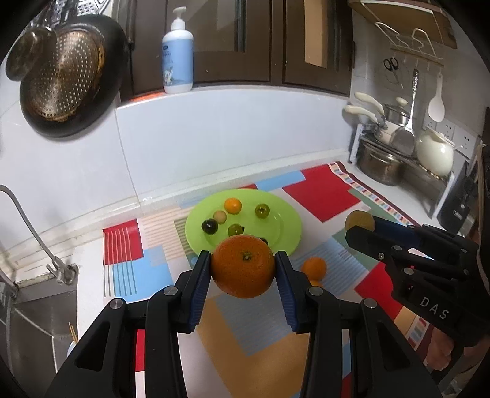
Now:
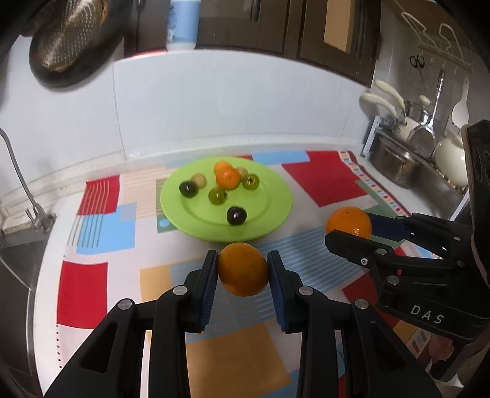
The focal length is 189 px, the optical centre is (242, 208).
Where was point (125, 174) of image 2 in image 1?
[142, 218]
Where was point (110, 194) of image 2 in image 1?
[131, 240]
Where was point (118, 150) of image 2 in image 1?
[130, 196]
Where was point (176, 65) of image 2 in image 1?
[178, 108]
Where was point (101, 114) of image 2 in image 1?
[109, 162]
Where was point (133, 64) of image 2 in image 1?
[136, 110]
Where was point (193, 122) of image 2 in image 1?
[199, 161]
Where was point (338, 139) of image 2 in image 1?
[326, 153]
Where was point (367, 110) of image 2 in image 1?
[349, 119]
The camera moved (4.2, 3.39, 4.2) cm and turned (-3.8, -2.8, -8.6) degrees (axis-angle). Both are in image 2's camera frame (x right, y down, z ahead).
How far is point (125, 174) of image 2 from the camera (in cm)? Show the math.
Match in image 1: (142, 218)
Lens distortion: too large to triangulate
Depth by eye ≈ 31.6 cm
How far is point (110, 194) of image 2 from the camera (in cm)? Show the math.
Match in image 1: (131, 240)
Lens distortion: too large to triangulate
Depth by eye ≈ 28.7 cm
